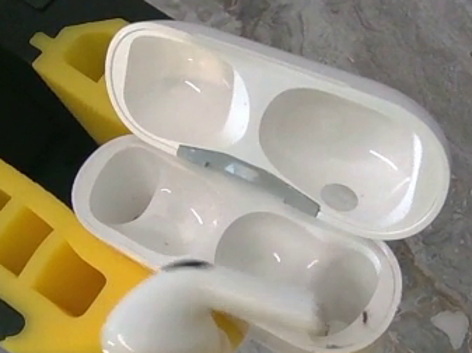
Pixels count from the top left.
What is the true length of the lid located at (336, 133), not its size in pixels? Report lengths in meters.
0.059 m, roughly.
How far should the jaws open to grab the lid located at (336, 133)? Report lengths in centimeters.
About 1.8 cm, judging by the image.
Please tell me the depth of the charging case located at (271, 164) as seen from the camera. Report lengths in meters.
I'd estimate 0.085 m.
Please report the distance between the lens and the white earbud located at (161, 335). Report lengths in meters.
Depth: 0.080 m.
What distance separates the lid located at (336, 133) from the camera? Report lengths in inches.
Around 3.2 in.
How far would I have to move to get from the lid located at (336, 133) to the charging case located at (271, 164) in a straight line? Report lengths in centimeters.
~1.1 cm
